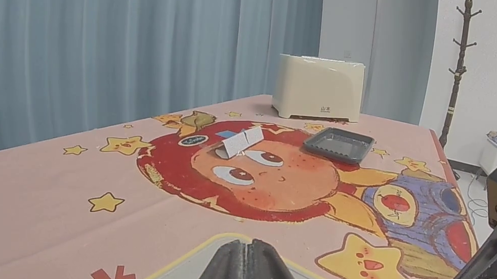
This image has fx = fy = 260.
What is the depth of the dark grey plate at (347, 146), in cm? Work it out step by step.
Physical span ≈ 11.1 cm
Endpoints: (310, 137), (368, 152)
Span in pixels = √((368 − 310)² + (152 − 137)²) = 60 px
Depth = focal length × physical span ÷ span in pixels = 260 × 11.1 ÷ 60 = 48.1 cm
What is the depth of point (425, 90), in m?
1.465
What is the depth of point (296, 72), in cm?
63.6
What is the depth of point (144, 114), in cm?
116.1
